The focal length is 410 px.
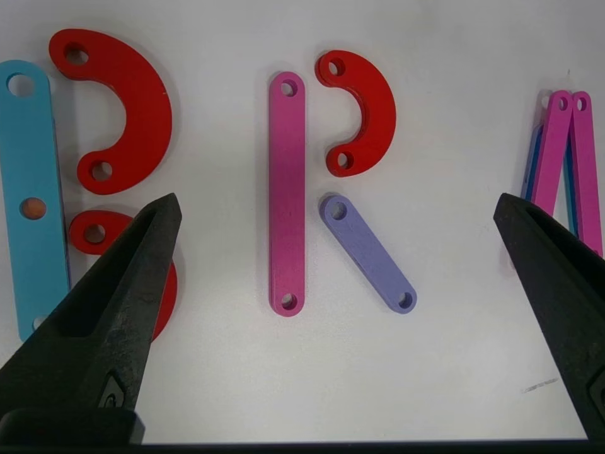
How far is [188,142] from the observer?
0.204m

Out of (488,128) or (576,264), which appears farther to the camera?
(488,128)

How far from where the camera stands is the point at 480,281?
275 millimetres

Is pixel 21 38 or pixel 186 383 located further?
pixel 186 383

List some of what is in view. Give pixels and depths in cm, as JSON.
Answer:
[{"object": "pink bar", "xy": [287, 192], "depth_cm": 21.6}]

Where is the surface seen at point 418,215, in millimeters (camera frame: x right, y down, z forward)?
(73, -7, 254)

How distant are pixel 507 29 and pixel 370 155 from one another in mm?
142

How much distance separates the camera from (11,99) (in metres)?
0.167

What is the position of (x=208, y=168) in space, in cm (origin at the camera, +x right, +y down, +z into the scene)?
(-4.8, -3.0, 20.8)

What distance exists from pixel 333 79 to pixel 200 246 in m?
0.115

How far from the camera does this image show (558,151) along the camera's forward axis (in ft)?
0.906

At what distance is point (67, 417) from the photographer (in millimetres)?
60

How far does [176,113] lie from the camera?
20.1 centimetres

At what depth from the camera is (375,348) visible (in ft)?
0.817

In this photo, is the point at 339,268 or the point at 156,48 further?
the point at 339,268

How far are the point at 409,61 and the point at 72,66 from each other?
0.596ft

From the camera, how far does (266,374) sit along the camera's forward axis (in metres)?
0.225

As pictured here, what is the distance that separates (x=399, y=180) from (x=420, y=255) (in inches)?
1.96
